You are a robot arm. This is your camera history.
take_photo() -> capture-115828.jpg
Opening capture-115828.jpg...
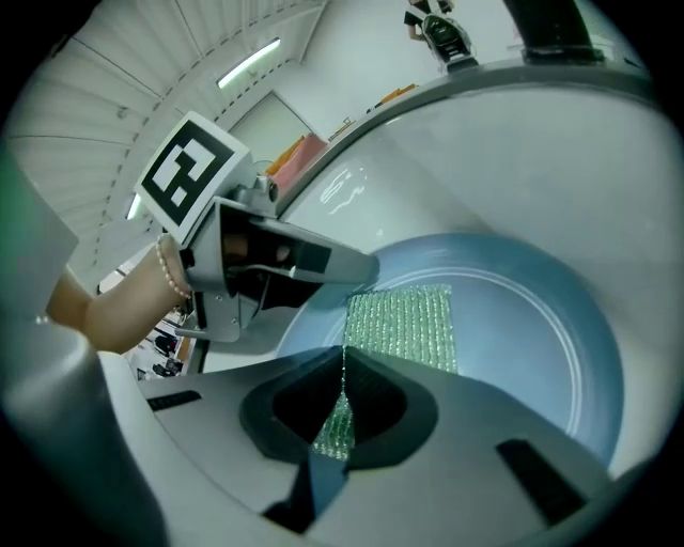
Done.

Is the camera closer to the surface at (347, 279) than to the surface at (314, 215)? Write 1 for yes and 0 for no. 1
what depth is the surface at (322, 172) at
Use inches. 7.6 inches
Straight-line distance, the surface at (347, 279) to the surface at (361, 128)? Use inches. 7.4 inches
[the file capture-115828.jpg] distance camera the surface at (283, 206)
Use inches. 7.9 inches
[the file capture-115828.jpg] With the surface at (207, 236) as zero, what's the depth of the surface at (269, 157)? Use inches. 127.9 inches
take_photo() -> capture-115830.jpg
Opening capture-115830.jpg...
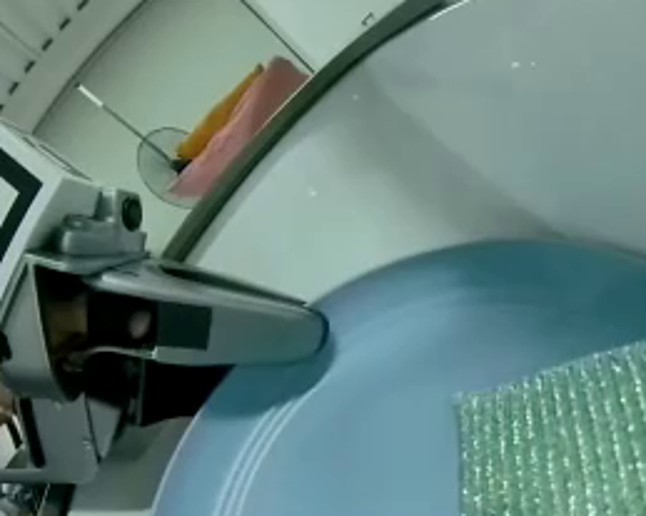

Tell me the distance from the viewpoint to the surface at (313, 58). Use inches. 169.0 inches
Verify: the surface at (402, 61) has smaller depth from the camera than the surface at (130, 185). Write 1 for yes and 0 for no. 1
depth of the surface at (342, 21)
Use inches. 165.0 inches
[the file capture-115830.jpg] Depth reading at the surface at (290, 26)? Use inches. 162.8 inches
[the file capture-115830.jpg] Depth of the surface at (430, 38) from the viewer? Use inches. 6.9 inches
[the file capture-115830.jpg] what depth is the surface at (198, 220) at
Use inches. 11.1 inches
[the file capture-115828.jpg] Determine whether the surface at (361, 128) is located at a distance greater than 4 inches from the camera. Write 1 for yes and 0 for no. 1
